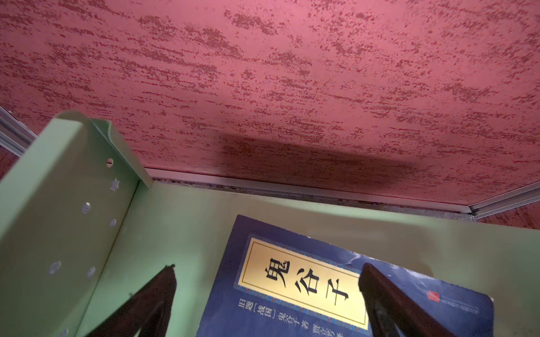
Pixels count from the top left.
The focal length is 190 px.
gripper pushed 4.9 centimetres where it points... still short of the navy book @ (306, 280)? No.
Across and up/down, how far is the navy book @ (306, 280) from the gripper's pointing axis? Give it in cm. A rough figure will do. 3 centimetres right, 4 centimetres down.
